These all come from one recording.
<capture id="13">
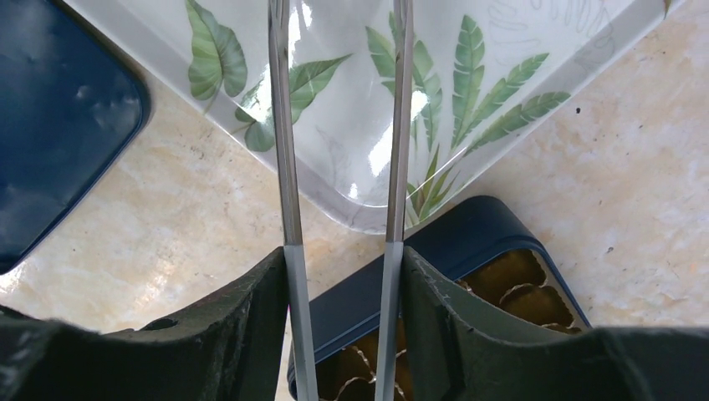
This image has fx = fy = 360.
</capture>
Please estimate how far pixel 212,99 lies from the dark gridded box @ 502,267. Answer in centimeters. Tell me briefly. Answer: The distance is about 19.2 cm.
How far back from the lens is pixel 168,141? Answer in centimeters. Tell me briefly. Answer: Maybe 21.9 cm.
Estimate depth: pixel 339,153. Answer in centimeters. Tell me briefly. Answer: 22.2 cm from the camera.
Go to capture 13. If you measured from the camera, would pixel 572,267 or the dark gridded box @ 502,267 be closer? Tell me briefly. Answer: The dark gridded box @ 502,267 is nearer the lens.
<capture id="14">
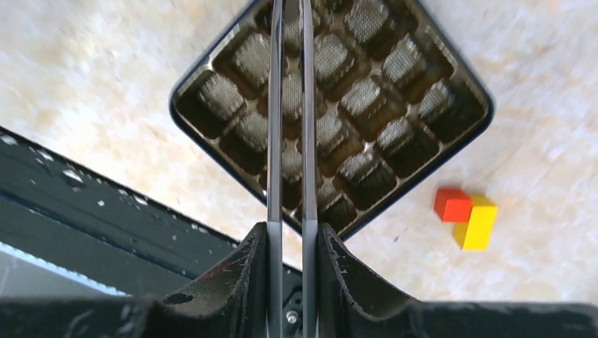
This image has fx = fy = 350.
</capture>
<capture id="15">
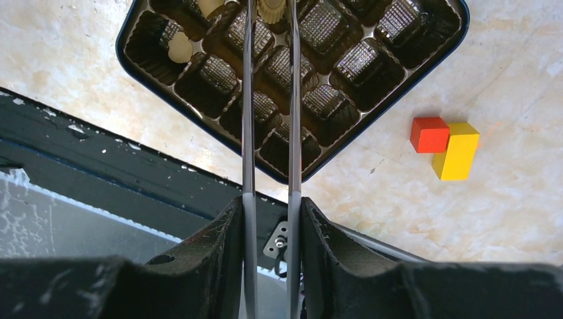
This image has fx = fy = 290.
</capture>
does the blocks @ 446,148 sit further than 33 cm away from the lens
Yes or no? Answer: no
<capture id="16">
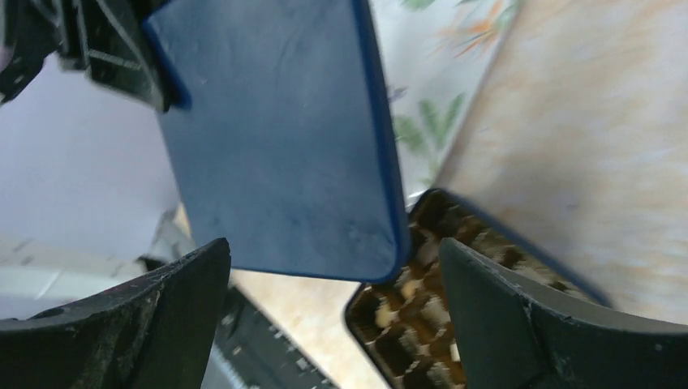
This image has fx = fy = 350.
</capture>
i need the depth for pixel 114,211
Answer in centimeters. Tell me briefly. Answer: Pixel 114,211 sits about 77.9 cm away.
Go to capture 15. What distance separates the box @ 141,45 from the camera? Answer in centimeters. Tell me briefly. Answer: Estimated at 22.4 cm.
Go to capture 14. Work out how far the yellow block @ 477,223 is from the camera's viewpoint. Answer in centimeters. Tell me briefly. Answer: Roughly 33.1 cm.
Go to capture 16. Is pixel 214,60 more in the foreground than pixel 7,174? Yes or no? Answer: yes
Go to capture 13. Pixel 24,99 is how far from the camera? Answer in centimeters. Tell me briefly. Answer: 20.3 cm, roughly.
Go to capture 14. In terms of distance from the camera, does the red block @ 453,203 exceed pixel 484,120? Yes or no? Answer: yes
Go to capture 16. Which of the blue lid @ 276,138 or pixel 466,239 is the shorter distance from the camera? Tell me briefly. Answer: The blue lid @ 276,138 is in front.
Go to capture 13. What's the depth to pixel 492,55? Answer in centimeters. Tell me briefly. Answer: The depth is 20.0 cm.
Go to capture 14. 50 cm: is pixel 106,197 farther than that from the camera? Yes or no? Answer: no
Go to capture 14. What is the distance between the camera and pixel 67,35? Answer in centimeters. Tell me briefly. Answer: Approximately 29.2 cm.
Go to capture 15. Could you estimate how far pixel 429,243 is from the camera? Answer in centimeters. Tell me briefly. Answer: Close to 36.0 cm.
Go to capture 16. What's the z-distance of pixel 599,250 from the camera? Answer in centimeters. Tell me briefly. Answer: Looks like 29.4 cm.
